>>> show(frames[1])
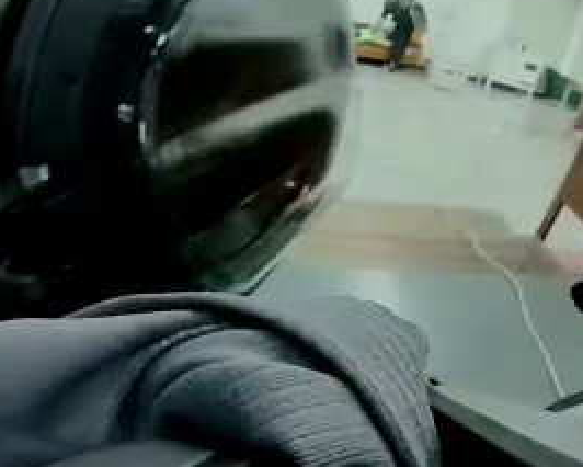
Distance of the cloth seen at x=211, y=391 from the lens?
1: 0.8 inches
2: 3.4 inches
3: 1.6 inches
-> 2
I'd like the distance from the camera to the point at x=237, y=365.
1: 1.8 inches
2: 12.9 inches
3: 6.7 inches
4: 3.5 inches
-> 4
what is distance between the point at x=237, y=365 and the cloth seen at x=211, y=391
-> 0.4 inches.
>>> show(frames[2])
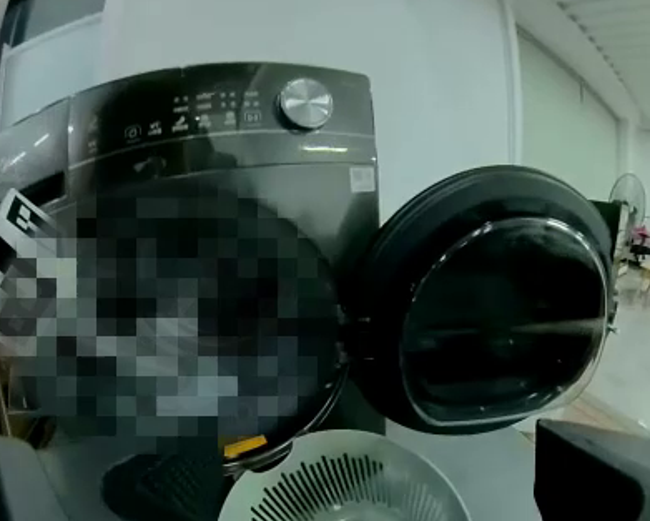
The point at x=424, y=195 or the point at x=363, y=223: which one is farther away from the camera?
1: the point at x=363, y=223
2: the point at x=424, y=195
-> 1
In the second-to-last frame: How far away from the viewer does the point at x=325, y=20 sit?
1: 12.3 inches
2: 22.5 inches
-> 1
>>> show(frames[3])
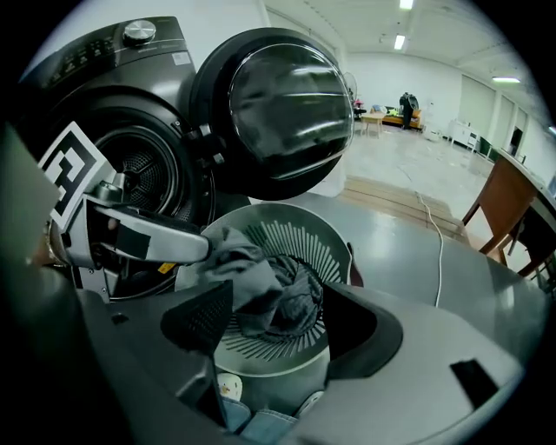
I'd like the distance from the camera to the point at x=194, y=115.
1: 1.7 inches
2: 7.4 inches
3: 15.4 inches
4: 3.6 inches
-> 2
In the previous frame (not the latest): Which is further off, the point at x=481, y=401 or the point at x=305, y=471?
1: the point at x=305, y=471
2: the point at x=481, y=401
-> 1
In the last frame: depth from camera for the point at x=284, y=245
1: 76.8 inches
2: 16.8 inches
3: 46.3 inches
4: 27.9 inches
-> 2
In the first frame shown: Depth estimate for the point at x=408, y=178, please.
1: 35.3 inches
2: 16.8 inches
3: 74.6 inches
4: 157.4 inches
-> 3
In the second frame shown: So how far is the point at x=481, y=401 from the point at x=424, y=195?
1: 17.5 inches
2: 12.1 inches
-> 2
